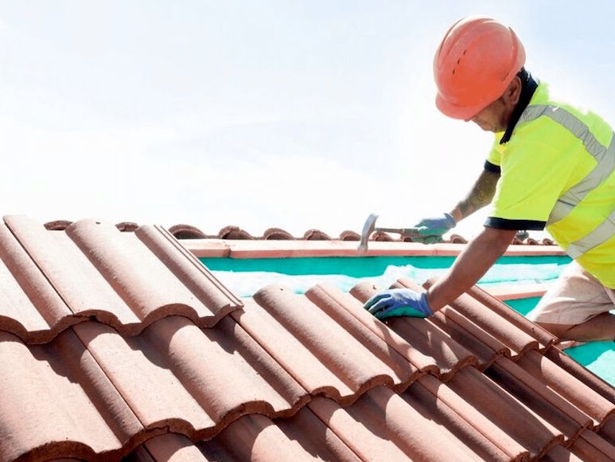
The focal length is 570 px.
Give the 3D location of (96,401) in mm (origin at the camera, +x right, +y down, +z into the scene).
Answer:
(-636, 514, 1756)

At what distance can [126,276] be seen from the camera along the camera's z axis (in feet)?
7.88

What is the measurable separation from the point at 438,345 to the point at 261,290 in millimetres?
906

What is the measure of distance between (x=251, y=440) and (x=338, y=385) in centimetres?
50

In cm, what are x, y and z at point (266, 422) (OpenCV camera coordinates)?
(-13, 62, 186)

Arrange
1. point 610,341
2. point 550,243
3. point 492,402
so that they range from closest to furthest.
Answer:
point 492,402 → point 610,341 → point 550,243

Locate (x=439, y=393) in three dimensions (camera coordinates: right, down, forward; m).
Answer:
(0.57, 0.70, 2.41)

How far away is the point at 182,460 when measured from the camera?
1.58m

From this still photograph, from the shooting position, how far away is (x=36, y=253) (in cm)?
237

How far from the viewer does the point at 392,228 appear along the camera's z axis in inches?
147

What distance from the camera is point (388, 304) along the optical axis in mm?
2842

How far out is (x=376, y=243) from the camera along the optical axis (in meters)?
5.04

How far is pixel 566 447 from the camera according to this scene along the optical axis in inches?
97.1

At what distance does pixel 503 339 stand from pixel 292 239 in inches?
79.4

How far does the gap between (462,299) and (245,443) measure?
1.88 meters

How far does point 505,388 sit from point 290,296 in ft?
3.75

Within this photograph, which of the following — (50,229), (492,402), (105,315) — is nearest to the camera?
(105,315)

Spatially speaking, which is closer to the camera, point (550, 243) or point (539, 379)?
point (539, 379)

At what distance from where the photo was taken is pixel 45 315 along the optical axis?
2.03 meters

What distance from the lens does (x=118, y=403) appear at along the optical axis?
67.2 inches

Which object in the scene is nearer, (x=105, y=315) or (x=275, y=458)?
(x=275, y=458)

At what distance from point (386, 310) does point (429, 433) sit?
2.77 feet
